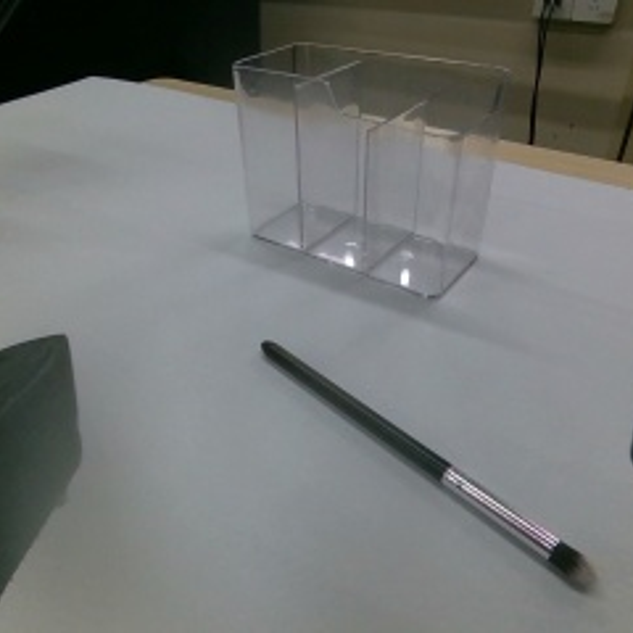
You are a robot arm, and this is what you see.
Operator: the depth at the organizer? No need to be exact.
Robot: 10 inches or so.
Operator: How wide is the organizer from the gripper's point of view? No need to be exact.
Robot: Roughly 5 inches.
